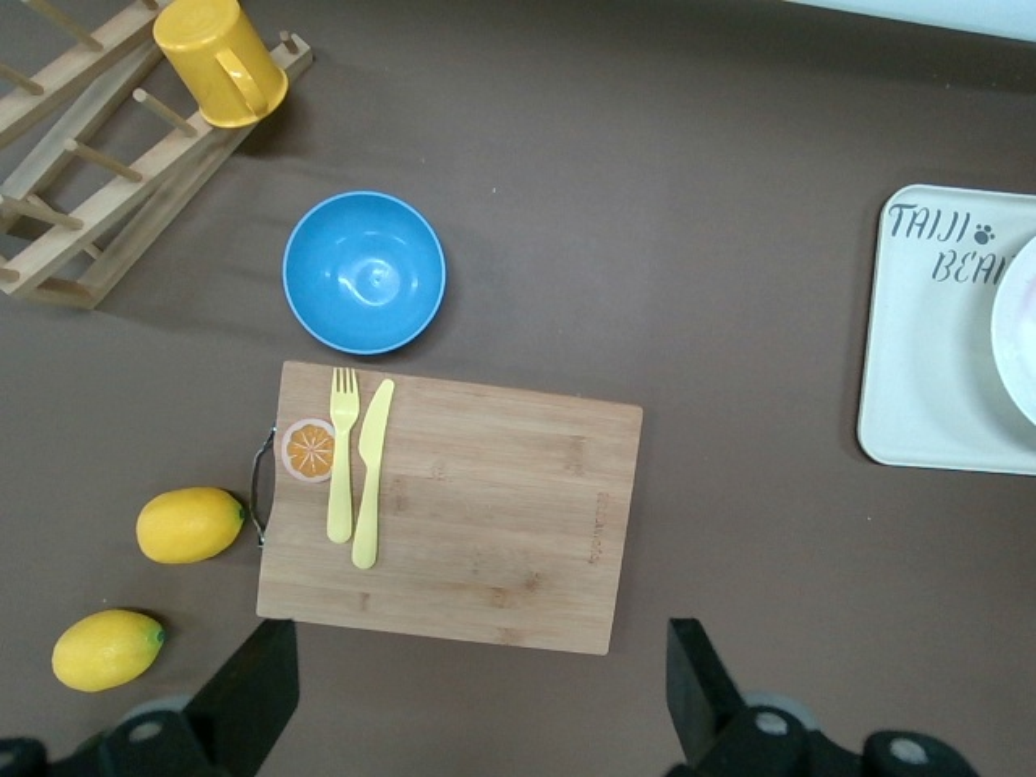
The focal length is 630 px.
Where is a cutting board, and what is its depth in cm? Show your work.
Position in the image: (509, 481)
Edge pixels: (276, 488), (625, 531)
Span in pixels = √((625 - 276)² + (531 - 488)²) = 352 px
True span ≈ 32.2 cm
Depth = focal length · true span / span in pixels = 630 · 32.2 / 352 = 57.6 cm
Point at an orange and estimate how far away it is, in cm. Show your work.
Position in the image: (308, 444)
Edge pixels: (308, 418), (308, 481)
Span in pixels = 481 - 418 = 63 px
True span ≈ 5.7 cm
Depth = focal length · true span / span in pixels = 630 · 5.7 / 63 = 57.0 cm
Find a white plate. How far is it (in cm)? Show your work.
Position in the image: (936, 408)
Edge pixels: (945, 467), (964, 190)
Span in pixels = √((964 - 945)² + (467 - 190)²) = 278 px
True span ≈ 26.4 cm
Depth = focal length · true span / span in pixels = 630 · 26.4 / 278 = 59.8 cm
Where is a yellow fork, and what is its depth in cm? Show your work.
Position in the image: (343, 384)
Edge pixels: (341, 543), (345, 369)
Span in pixels = √((345 - 341)² + (543 - 369)²) = 174 px
True span ≈ 15.8 cm
Depth = focal length · true span / span in pixels = 630 · 15.8 / 174 = 57.2 cm
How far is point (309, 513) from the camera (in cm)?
57.1
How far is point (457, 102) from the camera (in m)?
0.568
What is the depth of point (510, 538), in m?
0.580
